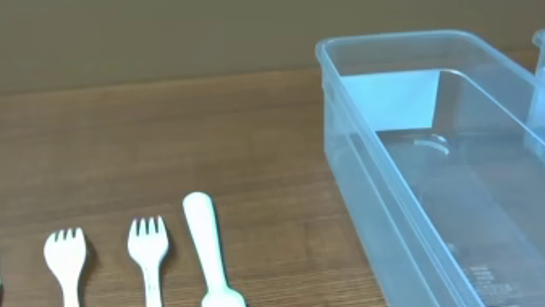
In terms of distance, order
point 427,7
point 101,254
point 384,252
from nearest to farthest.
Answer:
1. point 384,252
2. point 101,254
3. point 427,7

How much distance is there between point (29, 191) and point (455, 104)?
37.2 centimetres

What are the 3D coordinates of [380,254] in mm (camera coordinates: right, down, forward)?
(66, 62, 332)

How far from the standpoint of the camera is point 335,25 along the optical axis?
0.623 metres

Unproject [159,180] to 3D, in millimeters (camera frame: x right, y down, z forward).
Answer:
(-97, 23, 441)

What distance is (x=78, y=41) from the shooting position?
57.8 centimetres

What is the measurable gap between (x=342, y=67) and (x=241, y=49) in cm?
20.4

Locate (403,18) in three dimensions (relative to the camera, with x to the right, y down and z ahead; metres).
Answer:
(0.153, -0.160, 0.633)

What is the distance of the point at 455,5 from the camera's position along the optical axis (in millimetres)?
636

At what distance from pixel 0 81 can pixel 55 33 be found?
92 millimetres

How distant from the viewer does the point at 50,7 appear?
55.1 centimetres

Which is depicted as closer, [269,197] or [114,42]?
[269,197]

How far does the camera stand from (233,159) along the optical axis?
0.468m

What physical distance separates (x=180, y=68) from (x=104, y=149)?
0.565 ft

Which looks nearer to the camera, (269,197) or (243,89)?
(269,197)

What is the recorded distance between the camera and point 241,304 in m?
0.315

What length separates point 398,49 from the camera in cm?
44.4

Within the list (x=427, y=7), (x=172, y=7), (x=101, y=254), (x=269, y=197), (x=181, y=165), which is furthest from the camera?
(x=427, y=7)

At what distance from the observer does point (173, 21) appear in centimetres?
58.5

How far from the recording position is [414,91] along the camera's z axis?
1.519ft

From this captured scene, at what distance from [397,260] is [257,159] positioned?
193mm

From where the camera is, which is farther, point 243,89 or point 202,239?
point 243,89

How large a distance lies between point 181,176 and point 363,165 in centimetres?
17.7
